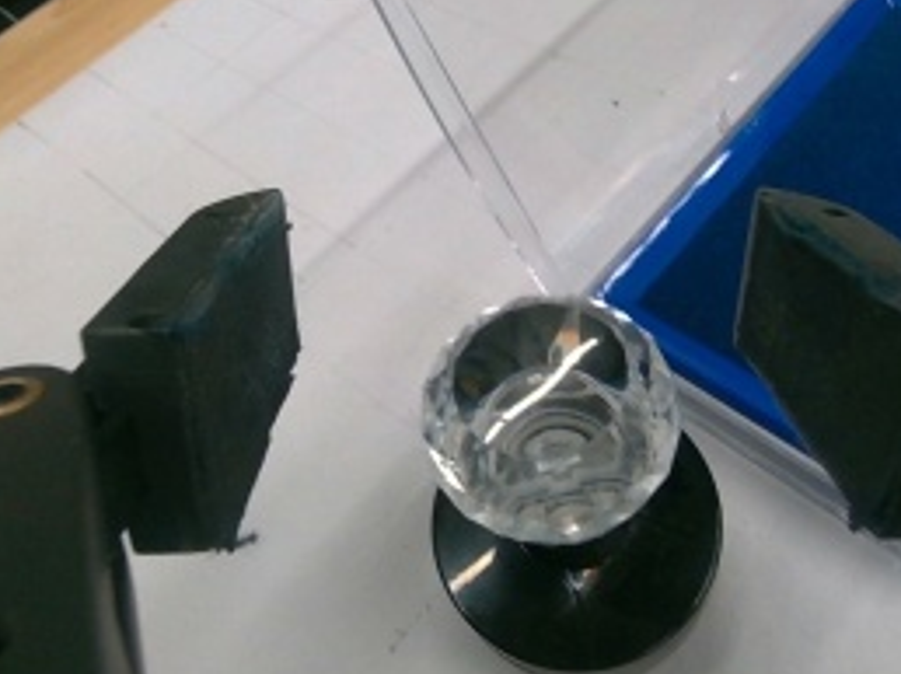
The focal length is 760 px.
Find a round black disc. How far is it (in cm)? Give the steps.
Position in the image: (577, 609)
Endpoints: (453, 599), (717, 535)
Span in the image = √((717 - 453)² + (599 - 535)²) = 272 px
Real span ≈ 4.7 cm
Depth = focal length · real span / span in the image = 760 · 4.7 / 272 = 13.1 cm
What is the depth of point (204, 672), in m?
0.155
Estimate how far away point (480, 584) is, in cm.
13.2
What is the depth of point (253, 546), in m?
0.168
